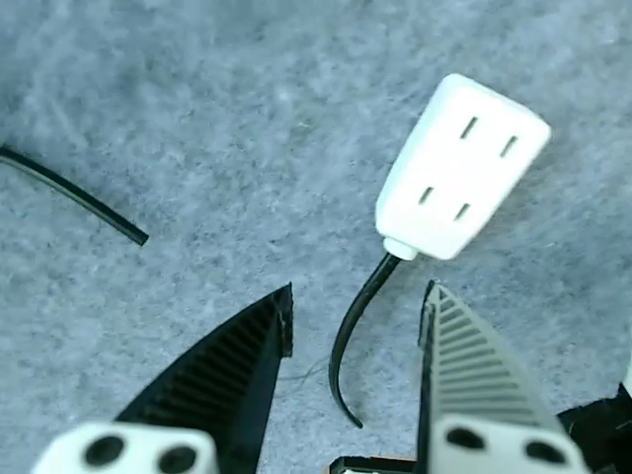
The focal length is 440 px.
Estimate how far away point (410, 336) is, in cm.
18.8
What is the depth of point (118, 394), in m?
0.22
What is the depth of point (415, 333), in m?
0.19
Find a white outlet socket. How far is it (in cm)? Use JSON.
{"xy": [461, 168], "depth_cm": 12.3}
